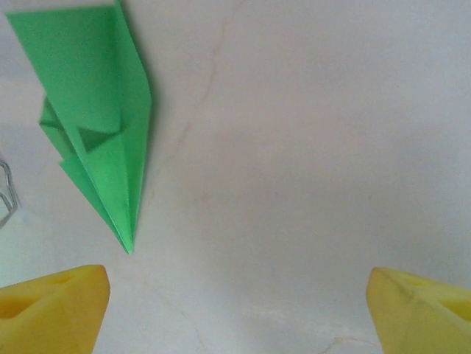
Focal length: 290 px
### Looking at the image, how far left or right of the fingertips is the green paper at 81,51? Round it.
0.12 m left

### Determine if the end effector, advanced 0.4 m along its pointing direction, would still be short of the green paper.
No

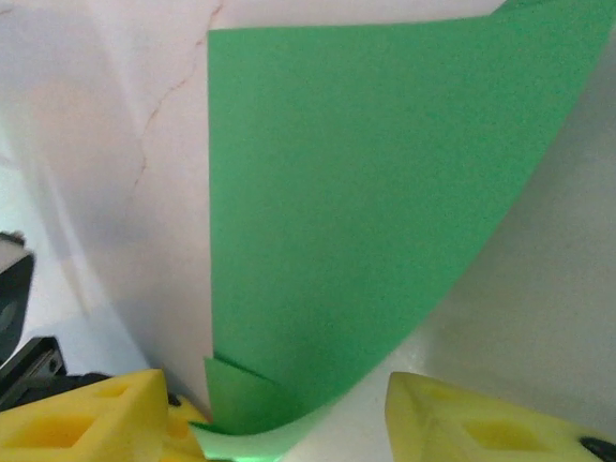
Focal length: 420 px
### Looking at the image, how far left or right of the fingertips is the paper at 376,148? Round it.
0.02 m right

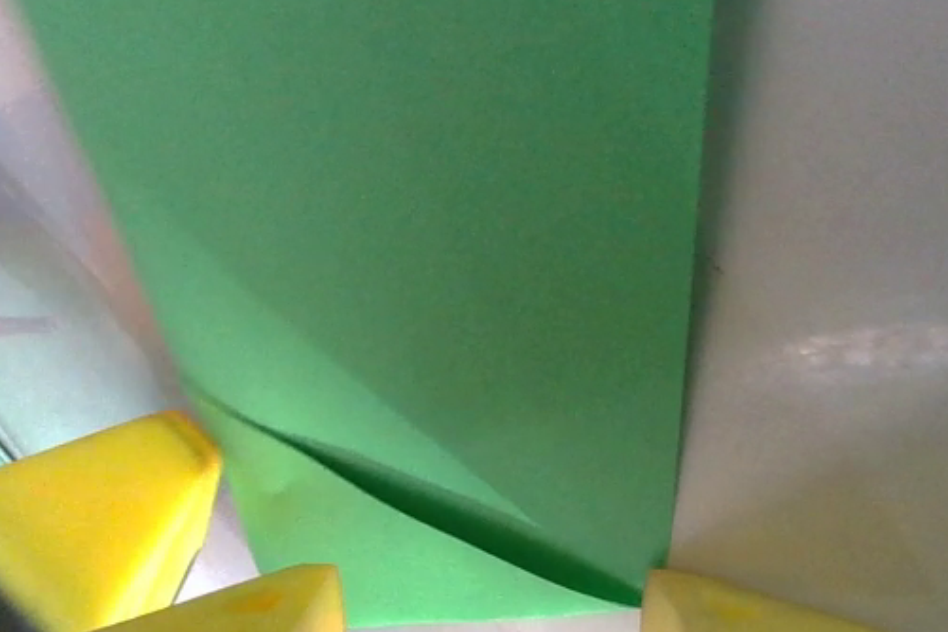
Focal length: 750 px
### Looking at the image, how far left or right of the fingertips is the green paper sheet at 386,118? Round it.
0.01 m left

